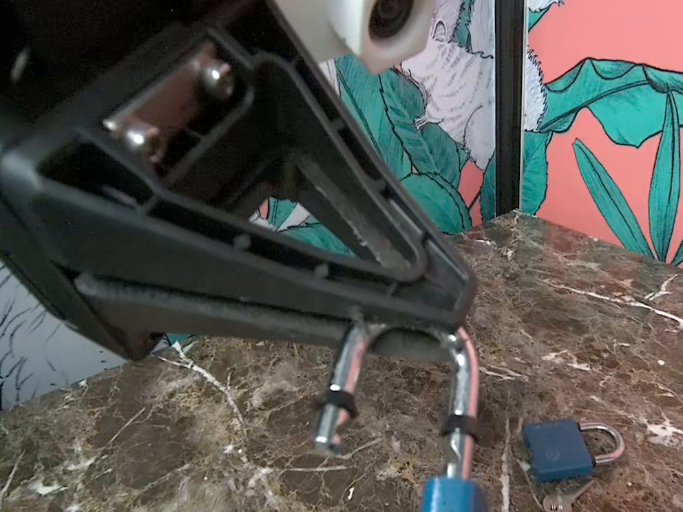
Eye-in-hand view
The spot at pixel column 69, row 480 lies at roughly 38.8 centimetres from the camera.
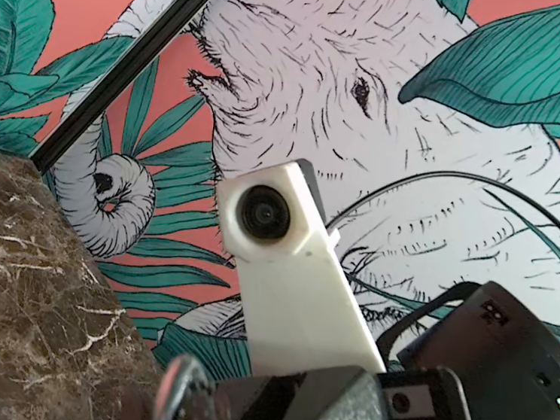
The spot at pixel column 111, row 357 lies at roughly 66.1 centimetres from the camera.
